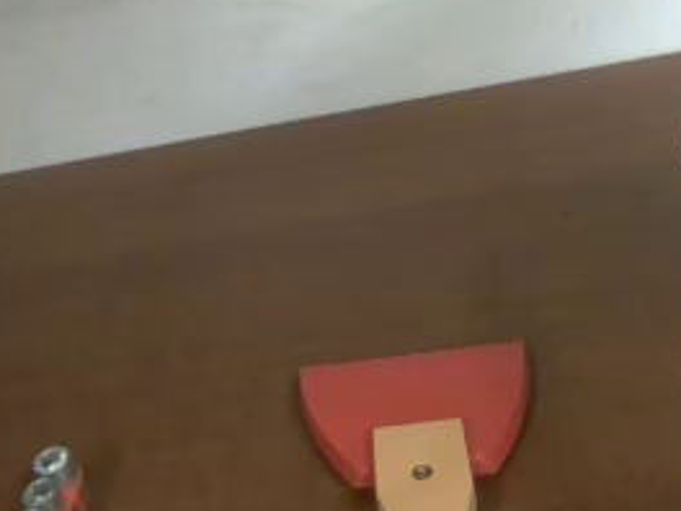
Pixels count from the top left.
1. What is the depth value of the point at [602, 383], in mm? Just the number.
347
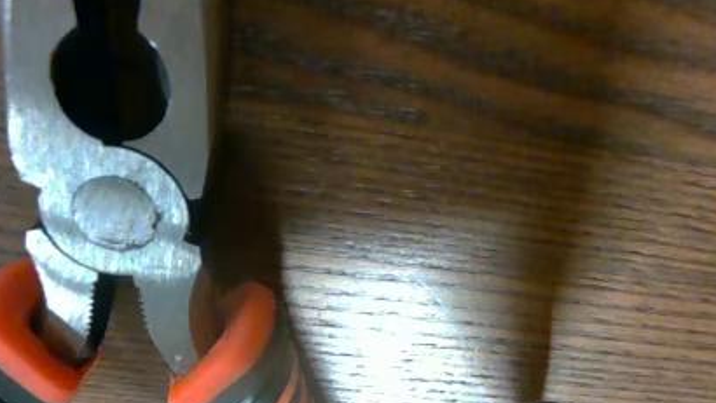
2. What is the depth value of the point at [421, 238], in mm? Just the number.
82
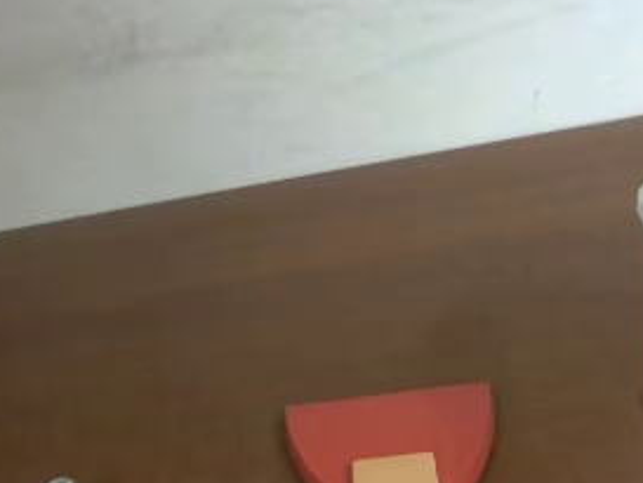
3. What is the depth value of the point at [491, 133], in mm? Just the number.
622
